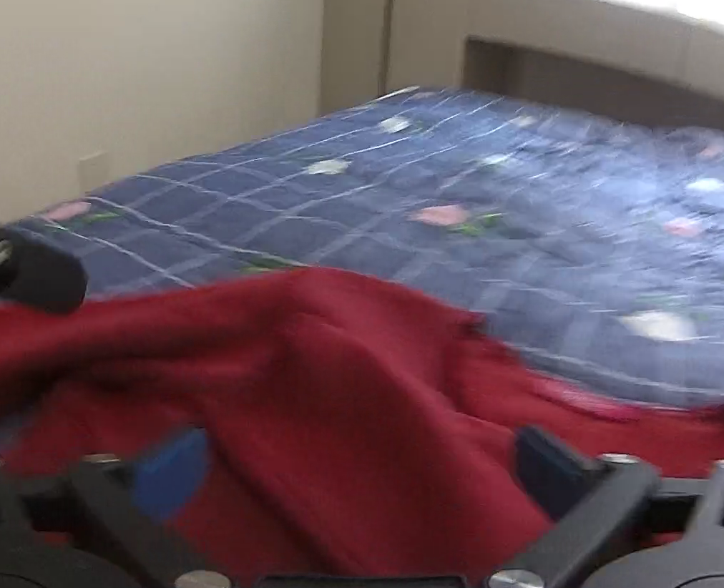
Measured from the camera, the farther of pixel <546, 249> and pixel <592, 128> is pixel <592, 128>.
The camera depth at pixel <74, 505> is 7 centimetres.
Of pixel <674, 121> and pixel <570, 262>, the more distant from the viewpoint is pixel <674, 121>.
Pixel <704, 308> lies at a distance from pixel <546, 249> of about 15 centimetres.
